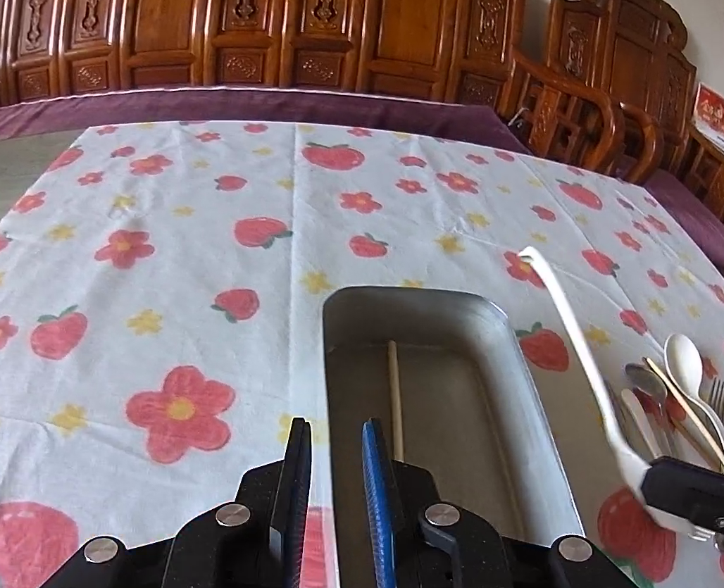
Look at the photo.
- ok so the chopstick at column 394, row 395 and the surface at column 82, row 497, which one is further away from the camera in this shot
1) the chopstick at column 394, row 395
2) the surface at column 82, row 497
- 1)
- Distance from camera to the surface at column 660, row 360: does it exceed 83 cm?
1) Yes
2) No
- 2)
- How far would I have to move to get from the chopstick at column 394, row 395 to the surface at column 323, row 555 in a straight line?
1) 11.5 cm
2) 49.4 cm
3) 23.8 cm
- 1)
